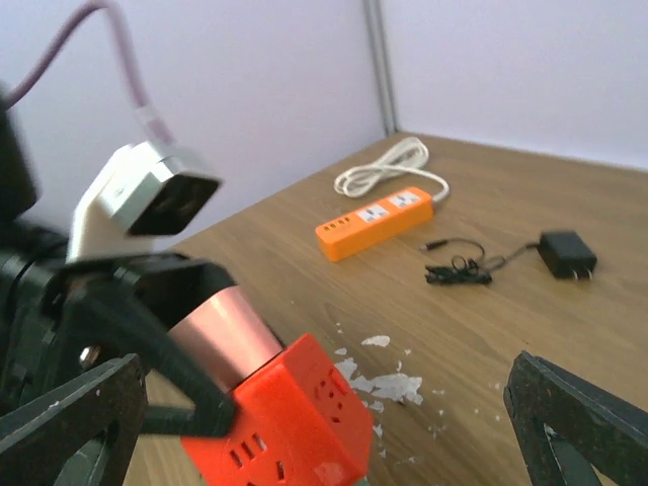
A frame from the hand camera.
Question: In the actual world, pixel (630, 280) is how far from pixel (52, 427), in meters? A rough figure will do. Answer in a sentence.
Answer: The vector from pixel (630, 280) to pixel (52, 427) has a length of 0.45 meters.

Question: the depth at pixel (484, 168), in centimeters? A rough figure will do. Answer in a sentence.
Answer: The distance between the lens and pixel (484, 168) is 62 centimeters.

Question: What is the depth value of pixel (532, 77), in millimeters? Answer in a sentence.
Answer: The z-distance from the camera to pixel (532, 77) is 596 millimeters.

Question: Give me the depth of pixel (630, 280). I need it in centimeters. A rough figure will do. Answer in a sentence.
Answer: From where the picture was taken, pixel (630, 280) is about 37 centimeters away.

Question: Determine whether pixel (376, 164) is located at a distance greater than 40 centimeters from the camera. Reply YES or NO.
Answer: YES

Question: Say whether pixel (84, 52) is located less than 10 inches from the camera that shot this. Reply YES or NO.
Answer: NO

